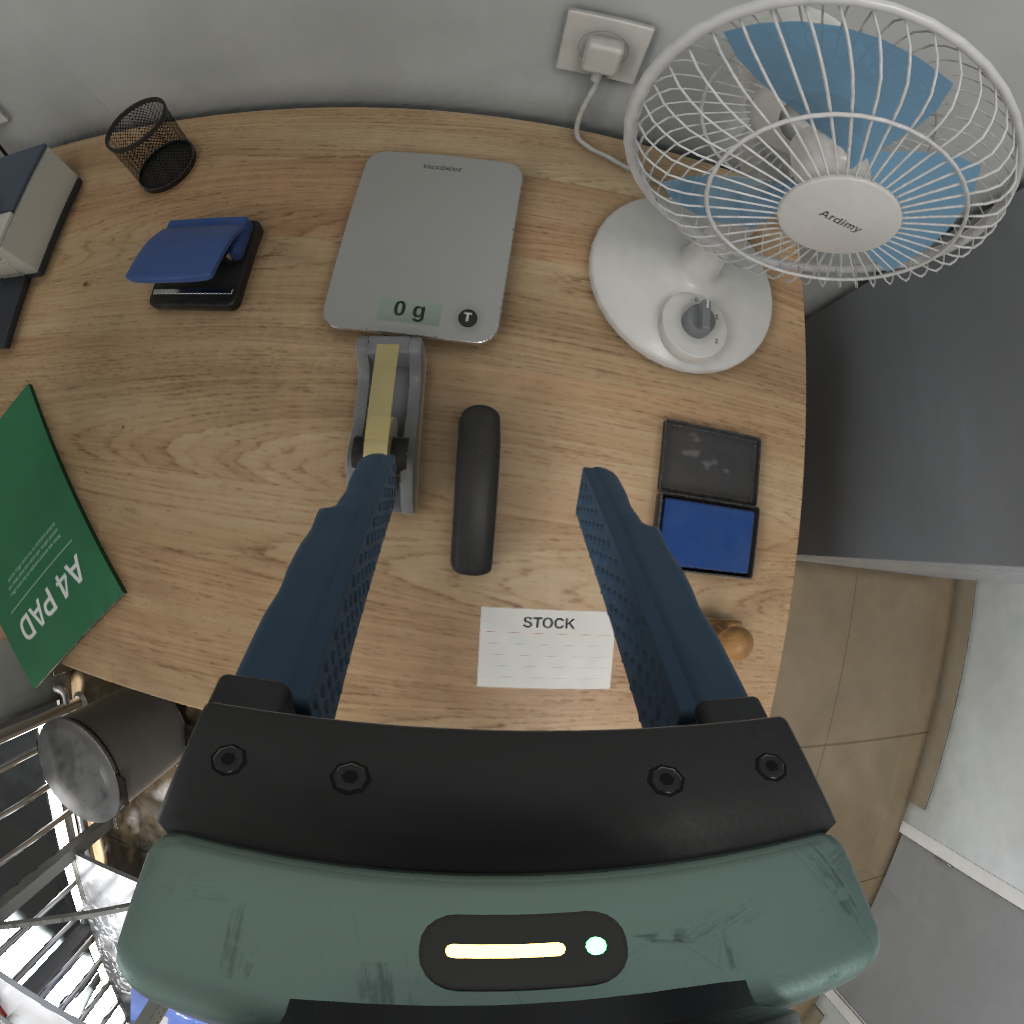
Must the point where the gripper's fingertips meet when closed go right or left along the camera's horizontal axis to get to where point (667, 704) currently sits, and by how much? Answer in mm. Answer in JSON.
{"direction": "right", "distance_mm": 35}

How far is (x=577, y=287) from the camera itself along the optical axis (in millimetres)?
492

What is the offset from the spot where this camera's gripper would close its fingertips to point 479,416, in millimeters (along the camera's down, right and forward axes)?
(-68, -19, 252)

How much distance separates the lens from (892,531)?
60.2 centimetres

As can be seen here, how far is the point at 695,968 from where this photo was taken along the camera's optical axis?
0.111ft

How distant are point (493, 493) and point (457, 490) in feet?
0.096

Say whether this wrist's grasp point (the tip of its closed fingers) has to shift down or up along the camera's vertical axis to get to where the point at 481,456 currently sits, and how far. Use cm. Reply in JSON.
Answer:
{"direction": "up", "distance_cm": 3.5}

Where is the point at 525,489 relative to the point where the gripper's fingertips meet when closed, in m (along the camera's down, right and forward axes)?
(-0.012, 0.020, 0.312)

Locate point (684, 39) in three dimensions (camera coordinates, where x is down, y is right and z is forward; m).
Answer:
(-0.232, 0.085, 0.174)

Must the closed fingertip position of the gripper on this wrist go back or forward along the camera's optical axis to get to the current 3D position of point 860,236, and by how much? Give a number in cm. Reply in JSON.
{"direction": "forward", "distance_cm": 7.4}

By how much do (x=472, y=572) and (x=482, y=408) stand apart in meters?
0.135

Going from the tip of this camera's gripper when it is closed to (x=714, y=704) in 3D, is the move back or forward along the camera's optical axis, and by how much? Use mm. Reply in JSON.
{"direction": "back", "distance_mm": 90}

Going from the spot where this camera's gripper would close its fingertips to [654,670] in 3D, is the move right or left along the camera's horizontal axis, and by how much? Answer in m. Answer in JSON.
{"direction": "right", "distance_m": 0.034}

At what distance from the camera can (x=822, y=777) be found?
1265mm

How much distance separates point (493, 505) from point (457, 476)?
3.7 centimetres

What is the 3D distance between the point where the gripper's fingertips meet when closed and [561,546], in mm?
320

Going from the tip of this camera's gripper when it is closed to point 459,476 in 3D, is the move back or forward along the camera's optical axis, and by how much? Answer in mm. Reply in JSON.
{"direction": "forward", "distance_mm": 252}

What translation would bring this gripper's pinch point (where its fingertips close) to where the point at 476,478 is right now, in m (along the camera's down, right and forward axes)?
(-0.018, -0.021, 0.251)

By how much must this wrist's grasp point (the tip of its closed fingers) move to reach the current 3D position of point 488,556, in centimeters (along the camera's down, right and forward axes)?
(4.6, -1.2, 26.3)

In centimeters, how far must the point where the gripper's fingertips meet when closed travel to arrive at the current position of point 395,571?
32.1
